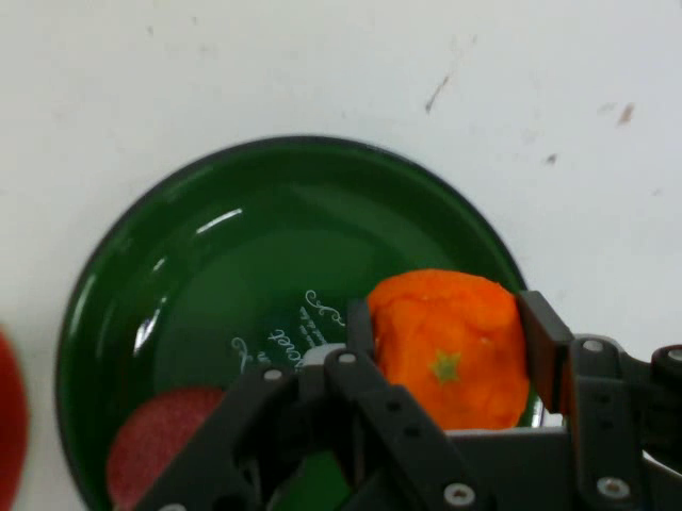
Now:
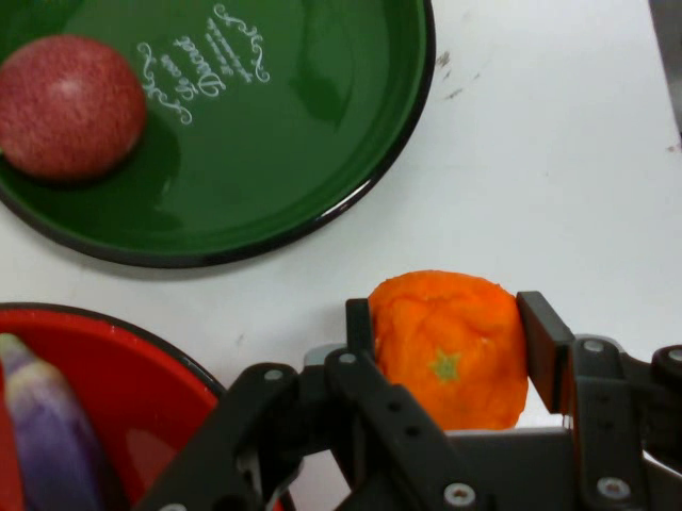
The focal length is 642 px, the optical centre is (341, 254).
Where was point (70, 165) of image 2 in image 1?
out of view
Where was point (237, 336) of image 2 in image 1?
out of view
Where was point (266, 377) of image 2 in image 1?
on the gripper
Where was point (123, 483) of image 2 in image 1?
out of view
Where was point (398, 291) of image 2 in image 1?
moved
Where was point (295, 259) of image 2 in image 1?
out of view
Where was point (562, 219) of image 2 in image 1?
out of view
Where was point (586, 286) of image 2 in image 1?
out of view
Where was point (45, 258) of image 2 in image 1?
out of view
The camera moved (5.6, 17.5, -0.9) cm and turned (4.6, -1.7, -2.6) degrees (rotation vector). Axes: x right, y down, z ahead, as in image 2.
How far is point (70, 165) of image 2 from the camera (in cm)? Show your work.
Same point in image 1: out of view, so can't triangulate
Estimated depth: about 27.9 cm
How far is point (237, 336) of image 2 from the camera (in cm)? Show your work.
Same point in image 1: out of view, so can't triangulate
Estimated depth: about 29.0 cm
